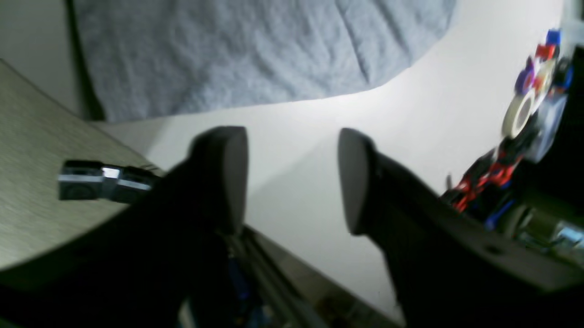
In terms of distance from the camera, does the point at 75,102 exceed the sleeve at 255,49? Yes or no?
No.
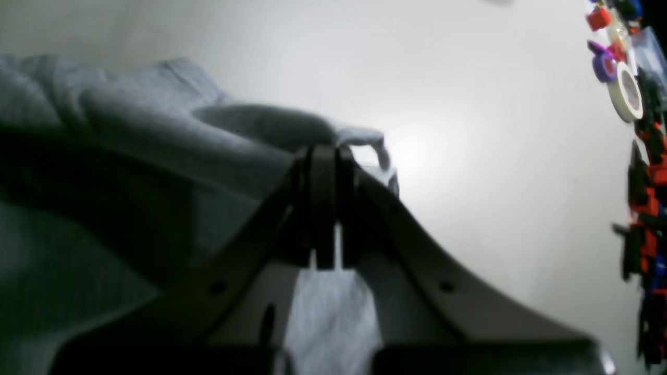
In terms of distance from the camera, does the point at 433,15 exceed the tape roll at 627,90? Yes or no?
No.
